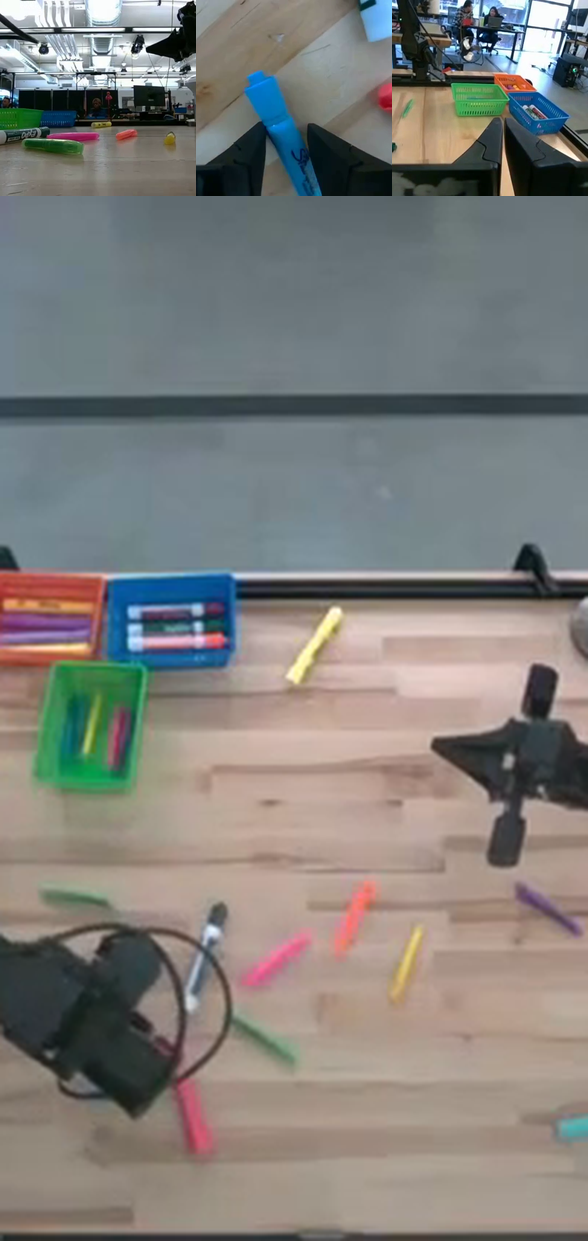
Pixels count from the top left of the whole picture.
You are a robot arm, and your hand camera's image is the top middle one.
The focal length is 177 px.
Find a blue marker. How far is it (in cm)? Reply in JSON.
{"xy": [273, 109], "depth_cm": 9.7}
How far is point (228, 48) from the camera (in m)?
0.103
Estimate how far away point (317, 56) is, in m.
0.103
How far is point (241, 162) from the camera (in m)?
0.061
